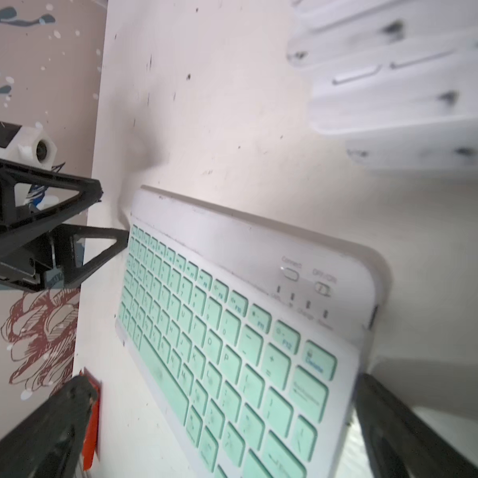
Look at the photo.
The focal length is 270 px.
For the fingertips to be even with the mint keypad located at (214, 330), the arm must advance 6 cm.
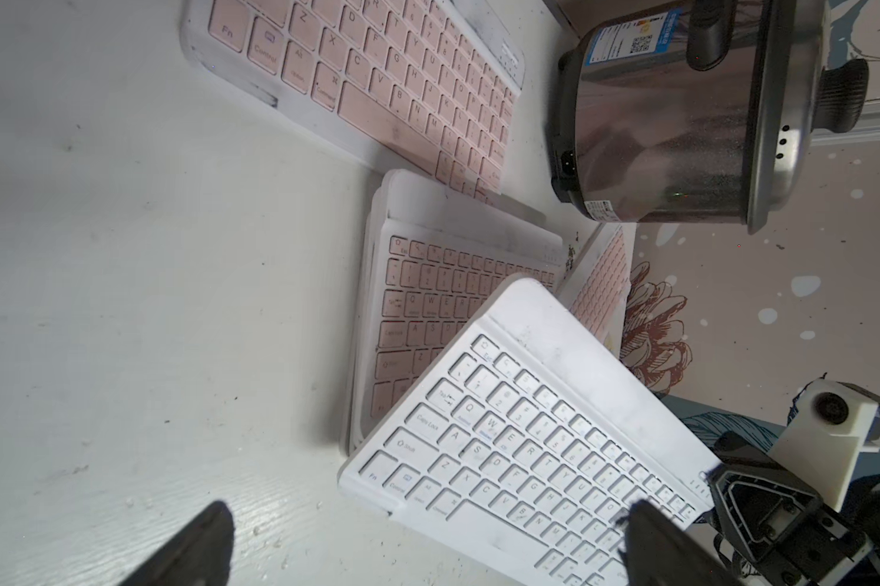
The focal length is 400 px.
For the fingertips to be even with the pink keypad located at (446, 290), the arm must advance 18 cm.
